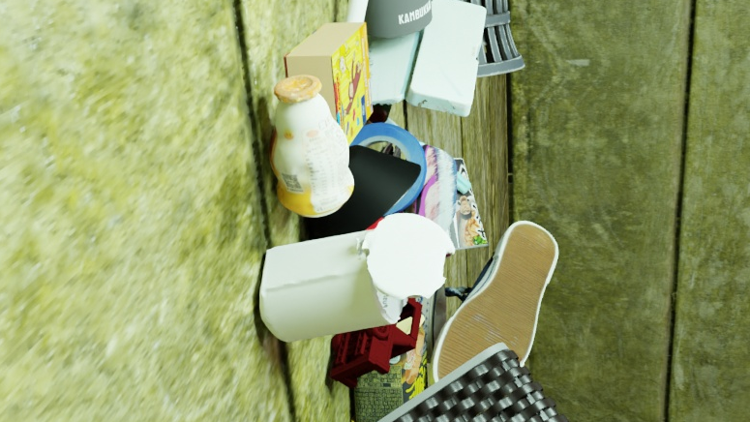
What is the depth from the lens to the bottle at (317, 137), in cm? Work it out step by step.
Opposite edges: (300, 75), (318, 217)
Physical span across the line of sight ≈ 11.2 cm
Span in pixels = √((318 − 300)² + (217 − 75)²) = 143 px
Focal length ≈ 890 px
Depth = focal length × physical span ÷ span in pixels = 890 × 11.2 ÷ 143 = 69.7 cm
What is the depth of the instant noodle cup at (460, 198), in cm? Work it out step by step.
Opposite edges: (429, 146), (459, 249)
Physical span across the line of sight ≈ 14.6 cm
Span in pixels = √((459 − 429)² + (249 − 146)²) = 107 px
Depth = focal length × physical span ÷ span in pixels = 890 × 14.6 ÷ 107 = 121.4 cm
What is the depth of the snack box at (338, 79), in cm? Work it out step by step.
Opposite edges: (347, 22), (347, 142)
Physical span across the line of sight ≈ 10.7 cm
Span in pixels = 142 − 22 = 120 px
Depth = focal length × physical span ÷ span in pixels = 890 × 10.7 ÷ 120 = 79.4 cm
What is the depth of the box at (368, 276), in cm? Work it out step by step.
Opposite edges: (259, 305), (454, 250)
Physical span across the line of sight ≈ 15.4 cm
Span in pixels = √((454 − 259)² + (305 − 250)²) = 203 px
Depth = focal length × physical span ÷ span in pixels = 890 × 15.4 ÷ 203 = 67.5 cm
